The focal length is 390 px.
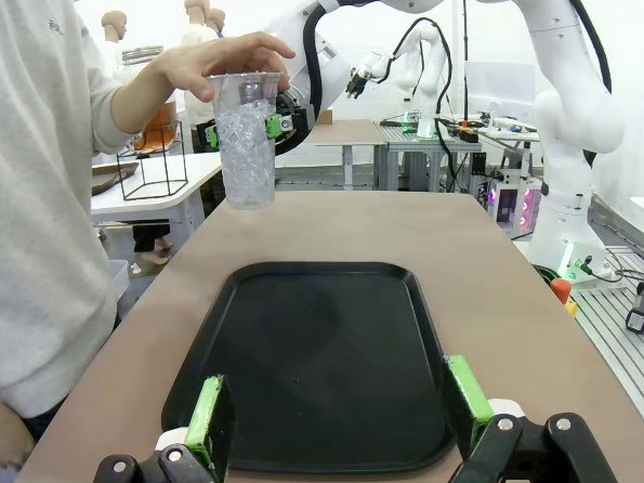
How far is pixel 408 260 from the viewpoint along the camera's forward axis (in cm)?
59.6

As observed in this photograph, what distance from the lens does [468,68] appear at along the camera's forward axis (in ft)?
7.778

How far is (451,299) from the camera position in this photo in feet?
1.627

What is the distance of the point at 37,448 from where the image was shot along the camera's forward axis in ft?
0.879

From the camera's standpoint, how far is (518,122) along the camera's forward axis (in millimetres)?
2292

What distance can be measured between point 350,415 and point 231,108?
32.6 centimetres

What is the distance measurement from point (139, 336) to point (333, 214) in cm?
45.6

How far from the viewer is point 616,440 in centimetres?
25.6

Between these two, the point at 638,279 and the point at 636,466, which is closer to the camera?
the point at 636,466

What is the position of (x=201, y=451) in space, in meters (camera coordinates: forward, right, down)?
(0.099, -0.035, 0.060)

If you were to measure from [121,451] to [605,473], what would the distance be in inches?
14.07

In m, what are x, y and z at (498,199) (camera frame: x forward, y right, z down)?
(2.492, 1.203, -0.289)

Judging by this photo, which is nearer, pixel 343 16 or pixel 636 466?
pixel 636 466

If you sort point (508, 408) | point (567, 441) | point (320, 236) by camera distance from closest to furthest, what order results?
1. point (567, 441)
2. point (508, 408)
3. point (320, 236)

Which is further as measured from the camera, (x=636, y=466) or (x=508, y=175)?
(x=508, y=175)

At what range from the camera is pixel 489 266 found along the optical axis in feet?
1.874

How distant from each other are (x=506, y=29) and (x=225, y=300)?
169.49 inches

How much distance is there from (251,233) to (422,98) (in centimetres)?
188.7

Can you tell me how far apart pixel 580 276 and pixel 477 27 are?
3.772 metres

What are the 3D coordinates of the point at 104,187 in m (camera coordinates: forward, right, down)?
(1.024, -0.637, -0.159)

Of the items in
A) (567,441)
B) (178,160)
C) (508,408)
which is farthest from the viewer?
(178,160)

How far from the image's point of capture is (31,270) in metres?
0.345

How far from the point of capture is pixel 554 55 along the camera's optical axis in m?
0.569
